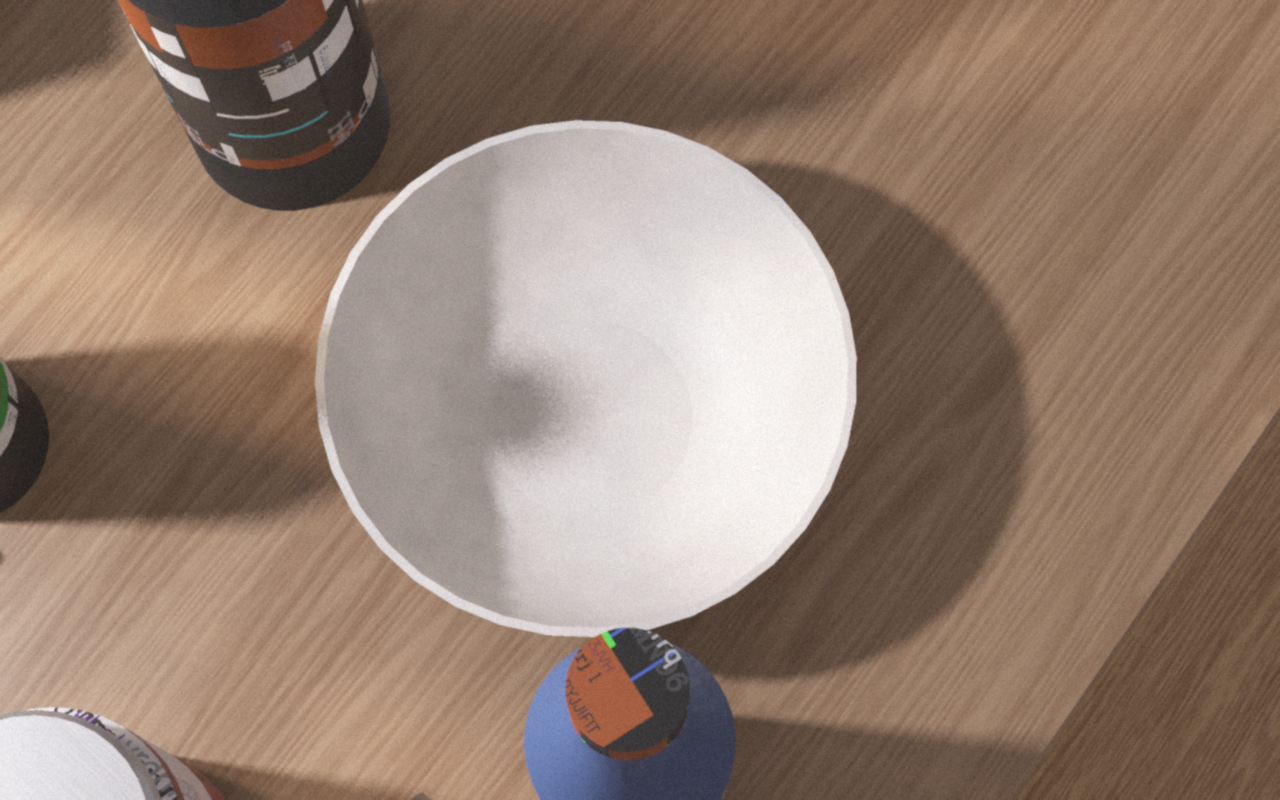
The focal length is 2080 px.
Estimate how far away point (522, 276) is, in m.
0.761
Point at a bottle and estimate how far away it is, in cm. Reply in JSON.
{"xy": [630, 724], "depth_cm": 49.6}
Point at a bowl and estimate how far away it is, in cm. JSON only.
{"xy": [585, 378], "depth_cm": 75.9}
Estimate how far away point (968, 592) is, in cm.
74.0
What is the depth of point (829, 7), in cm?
80.6
